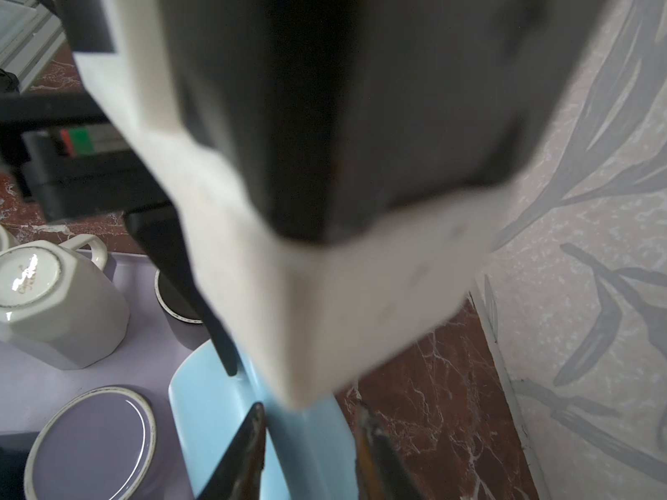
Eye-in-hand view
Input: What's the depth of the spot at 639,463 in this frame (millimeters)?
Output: 318 mm
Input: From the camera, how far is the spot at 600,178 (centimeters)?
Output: 37.5 cm
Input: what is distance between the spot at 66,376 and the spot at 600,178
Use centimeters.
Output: 62.7 cm
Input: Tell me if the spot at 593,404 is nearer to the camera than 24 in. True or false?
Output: True
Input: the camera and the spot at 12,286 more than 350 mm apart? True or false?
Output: False
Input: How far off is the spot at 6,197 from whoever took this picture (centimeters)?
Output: 30.2 cm
